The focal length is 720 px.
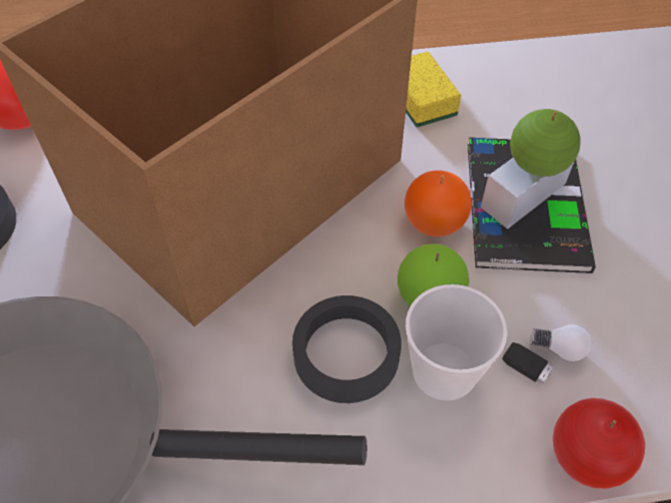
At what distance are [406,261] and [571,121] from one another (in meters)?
0.208

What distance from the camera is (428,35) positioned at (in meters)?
1.948

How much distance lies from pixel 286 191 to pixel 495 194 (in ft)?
0.705

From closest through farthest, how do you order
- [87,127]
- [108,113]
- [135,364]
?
[87,127], [135,364], [108,113]

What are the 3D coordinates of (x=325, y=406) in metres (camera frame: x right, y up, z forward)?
(-0.009, -0.138, 0.643)

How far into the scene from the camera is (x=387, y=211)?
77.4 centimetres

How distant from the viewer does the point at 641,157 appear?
82.0 cm

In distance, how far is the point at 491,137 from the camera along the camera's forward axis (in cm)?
83.8

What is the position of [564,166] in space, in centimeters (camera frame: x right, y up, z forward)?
(21.9, 8.2, 68.5)

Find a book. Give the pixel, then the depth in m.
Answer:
(536, 233), 0.741 m

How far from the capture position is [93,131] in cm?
54.2

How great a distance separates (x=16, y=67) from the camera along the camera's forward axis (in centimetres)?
58.6

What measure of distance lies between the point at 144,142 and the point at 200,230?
0.223 meters

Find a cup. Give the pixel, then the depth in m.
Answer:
(453, 339), 0.668 m

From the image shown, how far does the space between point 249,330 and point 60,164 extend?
0.234 meters

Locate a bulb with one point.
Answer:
(563, 341)

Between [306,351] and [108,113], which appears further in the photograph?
[108,113]

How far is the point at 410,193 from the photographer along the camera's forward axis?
724mm

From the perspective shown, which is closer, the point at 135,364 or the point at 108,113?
the point at 135,364

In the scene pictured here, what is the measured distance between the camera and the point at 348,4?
27.99 inches
